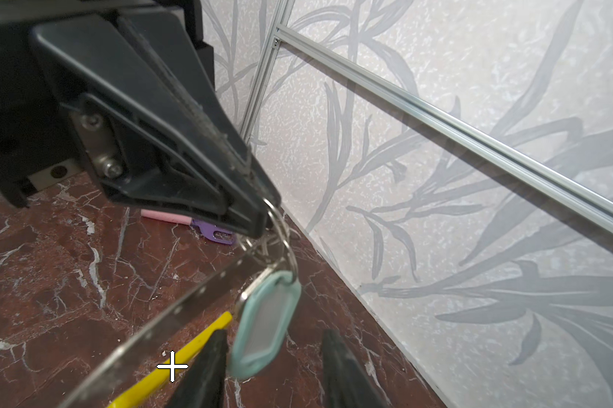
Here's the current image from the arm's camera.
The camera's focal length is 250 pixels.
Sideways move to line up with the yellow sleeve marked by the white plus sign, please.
0.036 m left.
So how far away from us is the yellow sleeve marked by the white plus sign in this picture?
0.092 m.
